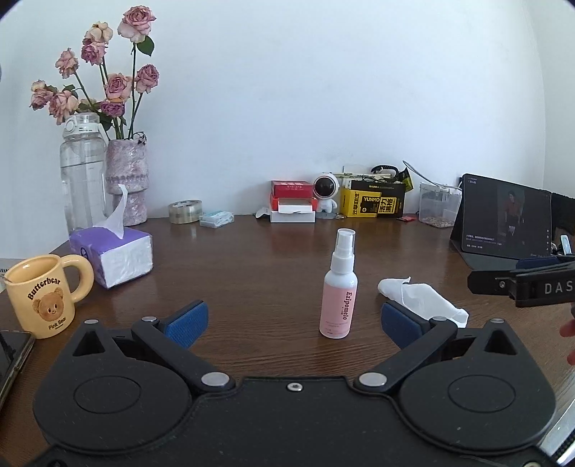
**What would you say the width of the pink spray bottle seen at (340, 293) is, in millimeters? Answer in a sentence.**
The true width of the pink spray bottle seen at (340, 293) is 34mm.

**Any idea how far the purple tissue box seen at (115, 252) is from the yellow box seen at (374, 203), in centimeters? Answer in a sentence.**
The vector from the purple tissue box seen at (115, 252) to the yellow box seen at (374, 203) has a length of 68.6cm.

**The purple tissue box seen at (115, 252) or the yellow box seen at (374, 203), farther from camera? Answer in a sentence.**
Of the purple tissue box seen at (115, 252) and the yellow box seen at (374, 203), the camera is farther from the yellow box.

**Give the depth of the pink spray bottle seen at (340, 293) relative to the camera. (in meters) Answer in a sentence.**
Along the camera's viewing axis, the pink spray bottle seen at (340, 293) is 0.251m out.

